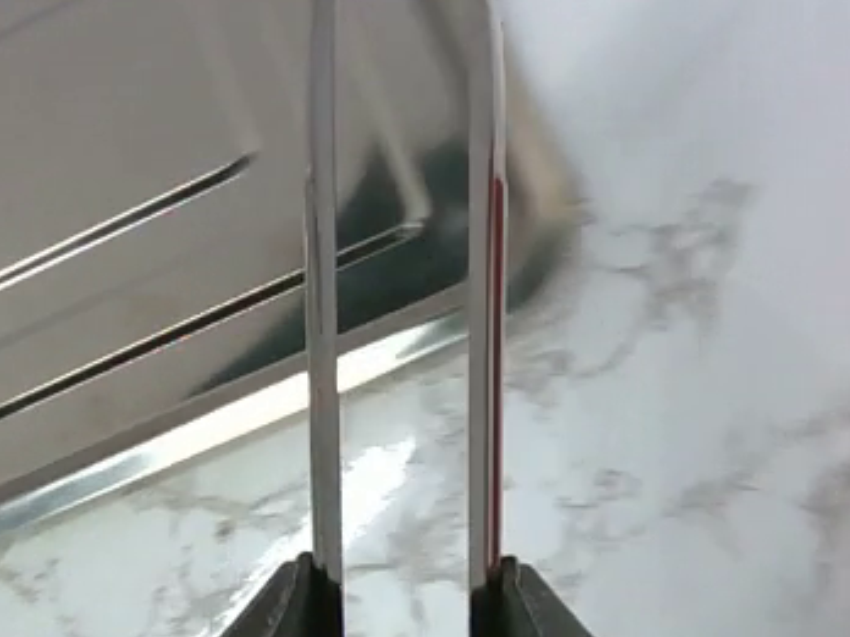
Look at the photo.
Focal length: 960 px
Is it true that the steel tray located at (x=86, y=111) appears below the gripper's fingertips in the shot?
no
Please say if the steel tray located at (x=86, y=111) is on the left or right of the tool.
left
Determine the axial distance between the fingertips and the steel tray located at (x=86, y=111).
~22.2 cm
